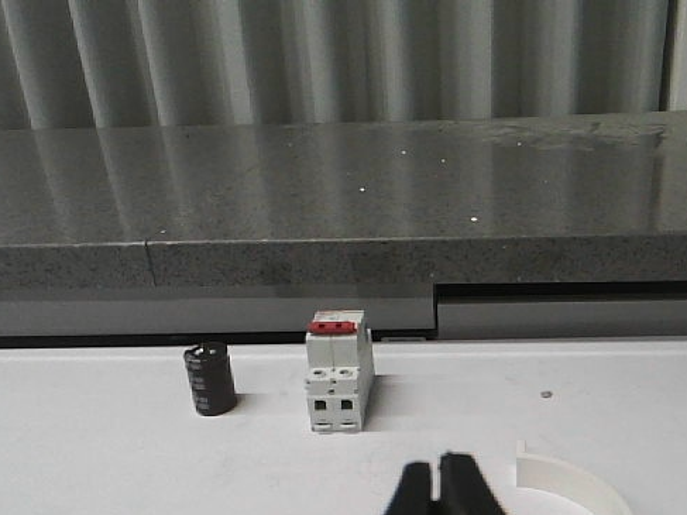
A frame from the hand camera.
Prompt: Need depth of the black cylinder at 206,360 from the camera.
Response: Around 48.8 cm.

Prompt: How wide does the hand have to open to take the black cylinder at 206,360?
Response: Around 2.8 cm.

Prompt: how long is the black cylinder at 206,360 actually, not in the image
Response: Around 5.2 cm.

